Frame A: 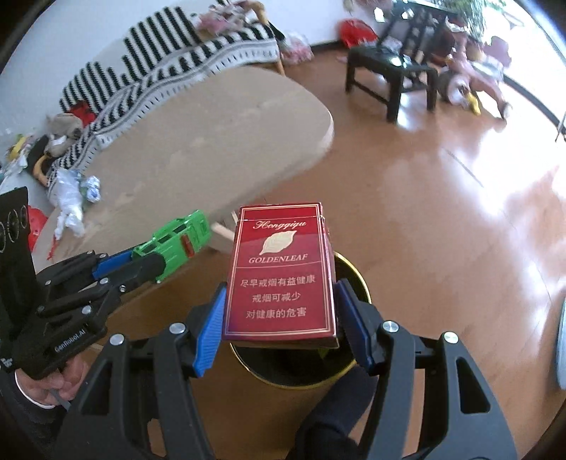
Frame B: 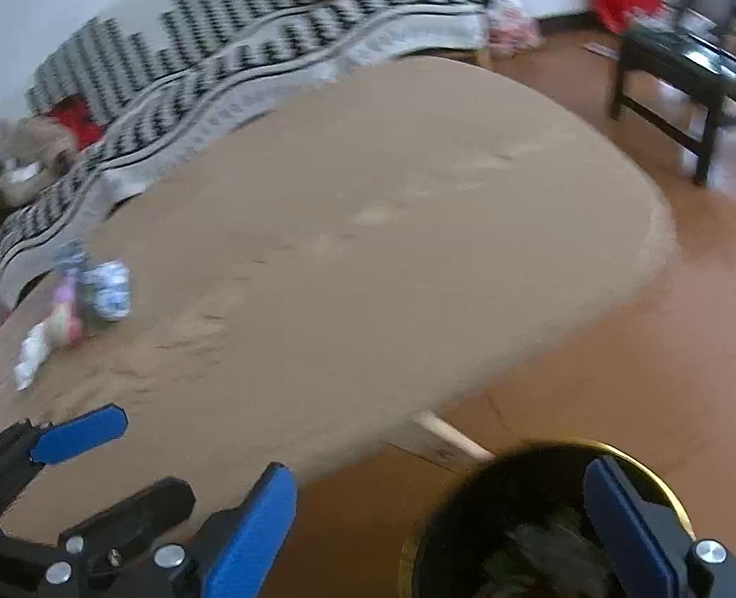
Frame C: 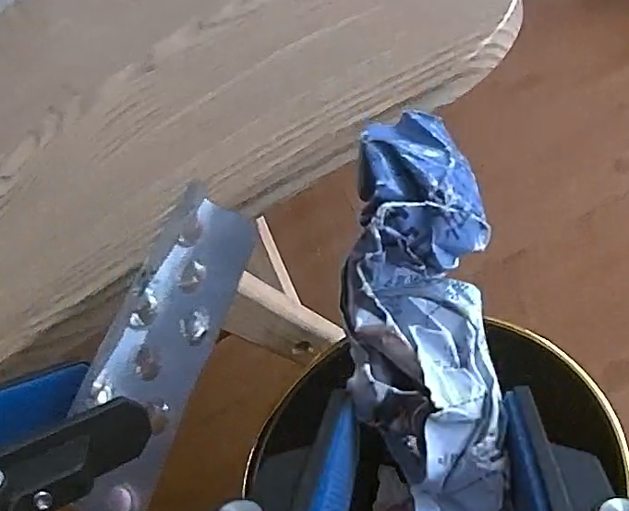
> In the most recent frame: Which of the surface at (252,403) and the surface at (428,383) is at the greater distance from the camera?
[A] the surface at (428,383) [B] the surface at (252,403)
B
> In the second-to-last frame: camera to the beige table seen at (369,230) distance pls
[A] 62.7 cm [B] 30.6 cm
B
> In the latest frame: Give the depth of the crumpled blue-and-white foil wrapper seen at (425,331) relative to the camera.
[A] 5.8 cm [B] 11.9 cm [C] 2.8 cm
B
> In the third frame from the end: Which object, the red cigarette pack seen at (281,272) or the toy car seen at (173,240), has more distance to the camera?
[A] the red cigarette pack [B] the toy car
B
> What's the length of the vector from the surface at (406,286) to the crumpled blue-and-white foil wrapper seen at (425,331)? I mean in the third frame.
1.1 cm.
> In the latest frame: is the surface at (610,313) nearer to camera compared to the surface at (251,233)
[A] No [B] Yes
A
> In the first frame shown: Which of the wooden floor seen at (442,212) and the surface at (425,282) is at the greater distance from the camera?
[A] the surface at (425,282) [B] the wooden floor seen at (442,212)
B
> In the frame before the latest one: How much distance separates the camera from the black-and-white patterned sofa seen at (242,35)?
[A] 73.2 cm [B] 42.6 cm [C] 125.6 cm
C
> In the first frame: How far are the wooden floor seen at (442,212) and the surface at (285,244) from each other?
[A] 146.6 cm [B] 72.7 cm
B
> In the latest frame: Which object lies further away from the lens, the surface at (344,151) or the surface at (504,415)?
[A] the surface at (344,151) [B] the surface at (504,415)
A
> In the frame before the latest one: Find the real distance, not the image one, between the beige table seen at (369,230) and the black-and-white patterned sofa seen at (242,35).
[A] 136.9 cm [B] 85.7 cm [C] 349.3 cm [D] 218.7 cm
A
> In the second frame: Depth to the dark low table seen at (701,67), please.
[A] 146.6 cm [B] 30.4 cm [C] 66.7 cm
C
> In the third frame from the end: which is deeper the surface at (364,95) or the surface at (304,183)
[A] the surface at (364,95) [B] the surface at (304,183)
A
